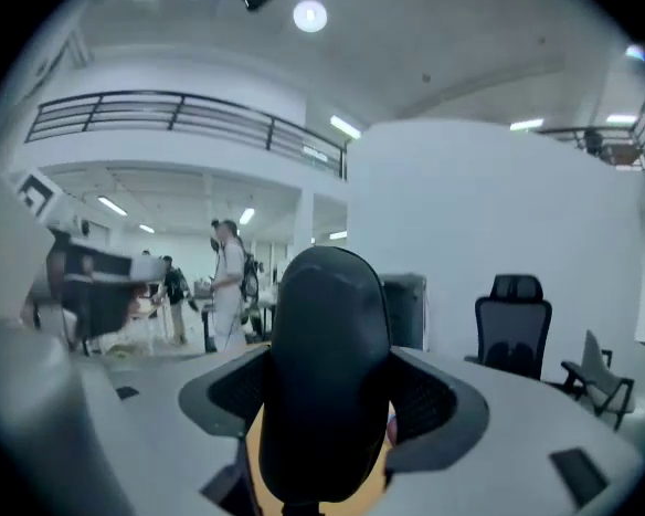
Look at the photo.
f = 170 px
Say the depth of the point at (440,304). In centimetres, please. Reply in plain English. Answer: The estimated depth of the point at (440,304) from the camera is 151.2 centimetres.
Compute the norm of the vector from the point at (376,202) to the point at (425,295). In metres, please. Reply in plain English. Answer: The straight-line distance between the point at (376,202) and the point at (425,295) is 1.499 metres.
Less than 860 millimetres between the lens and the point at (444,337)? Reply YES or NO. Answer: NO.
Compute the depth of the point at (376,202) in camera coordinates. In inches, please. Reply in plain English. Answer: The point at (376,202) has a depth from the camera of 91.0 inches.
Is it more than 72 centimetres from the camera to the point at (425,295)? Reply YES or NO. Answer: YES.
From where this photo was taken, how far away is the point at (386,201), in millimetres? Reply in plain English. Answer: Relative to the camera, the point at (386,201) sits at a depth of 2165 millimetres.
